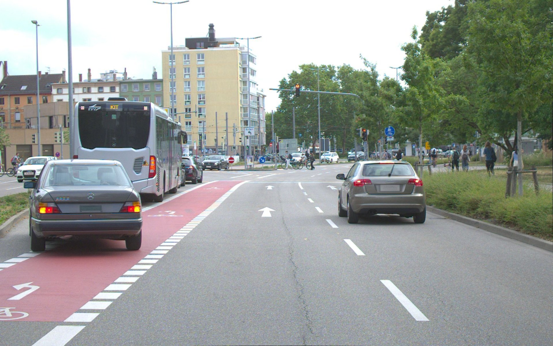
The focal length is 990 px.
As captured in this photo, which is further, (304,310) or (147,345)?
(304,310)

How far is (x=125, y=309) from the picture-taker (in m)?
9.72

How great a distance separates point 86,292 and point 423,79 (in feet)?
84.0

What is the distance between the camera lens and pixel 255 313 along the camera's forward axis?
9.63 meters

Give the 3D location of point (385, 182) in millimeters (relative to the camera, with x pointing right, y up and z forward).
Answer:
(2418, -276, 21462)

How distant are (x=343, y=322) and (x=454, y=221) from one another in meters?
14.3

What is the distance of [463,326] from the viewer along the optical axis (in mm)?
8804

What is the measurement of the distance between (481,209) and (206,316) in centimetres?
1511

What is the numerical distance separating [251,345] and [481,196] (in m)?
16.1

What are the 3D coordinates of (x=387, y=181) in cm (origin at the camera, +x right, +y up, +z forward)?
(246, -27, 2147)

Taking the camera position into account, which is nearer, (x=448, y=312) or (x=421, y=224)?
(x=448, y=312)

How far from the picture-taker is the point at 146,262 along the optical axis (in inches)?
544

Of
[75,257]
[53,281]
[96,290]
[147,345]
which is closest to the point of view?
[147,345]

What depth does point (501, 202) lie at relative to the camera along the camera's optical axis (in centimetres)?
2230

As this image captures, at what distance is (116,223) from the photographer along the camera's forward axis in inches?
563

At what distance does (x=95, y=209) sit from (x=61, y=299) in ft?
13.1

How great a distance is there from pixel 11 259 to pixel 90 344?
21.9 ft

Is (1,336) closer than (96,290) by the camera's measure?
Yes

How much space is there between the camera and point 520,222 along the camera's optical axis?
19824 mm

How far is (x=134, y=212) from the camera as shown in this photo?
46.6 feet

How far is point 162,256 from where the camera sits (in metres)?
14.9

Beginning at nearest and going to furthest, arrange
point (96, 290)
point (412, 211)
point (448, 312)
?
point (448, 312), point (96, 290), point (412, 211)

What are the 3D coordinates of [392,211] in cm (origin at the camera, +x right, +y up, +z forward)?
(256, -90, 2140)
